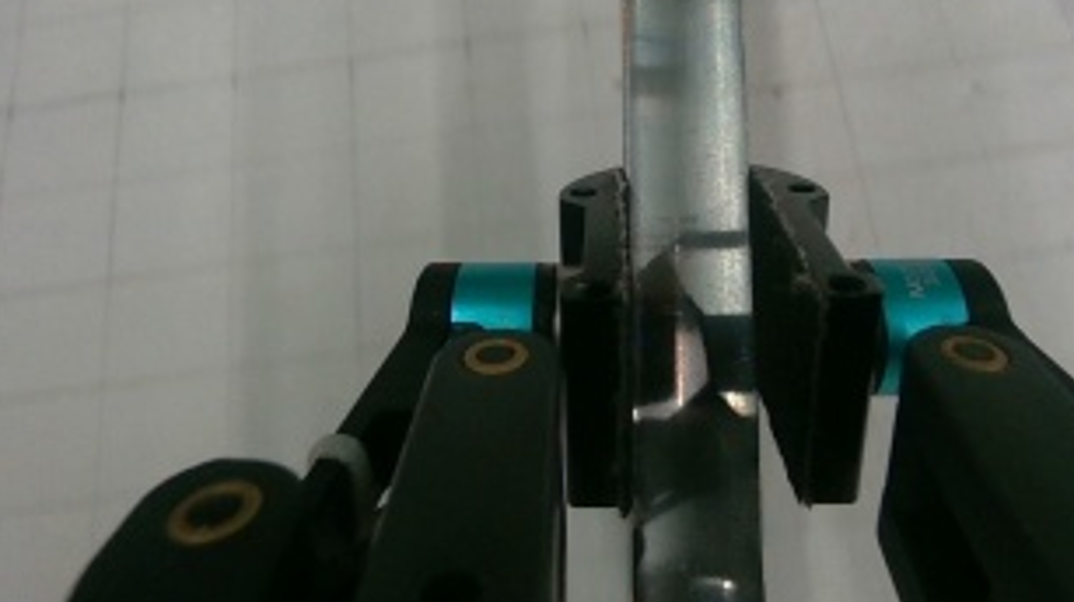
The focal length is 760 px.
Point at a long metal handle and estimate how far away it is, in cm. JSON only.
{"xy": [697, 537], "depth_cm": 7.6}
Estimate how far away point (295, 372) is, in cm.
13.7
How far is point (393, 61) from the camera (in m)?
0.15
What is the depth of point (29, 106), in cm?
15.7
